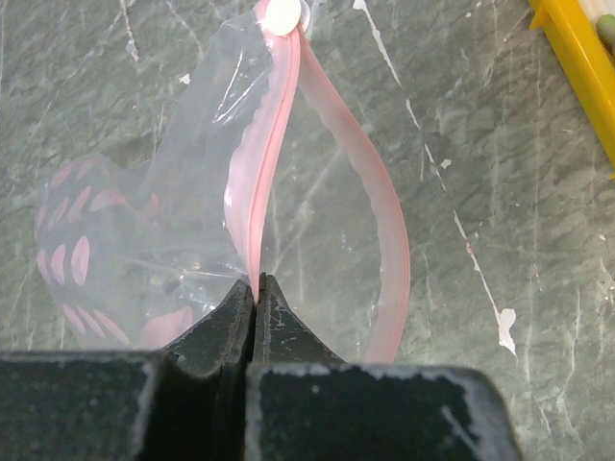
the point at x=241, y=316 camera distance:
10.0 cm.
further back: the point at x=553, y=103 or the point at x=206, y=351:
The point at x=553, y=103.
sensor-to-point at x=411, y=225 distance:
34.0 cm.
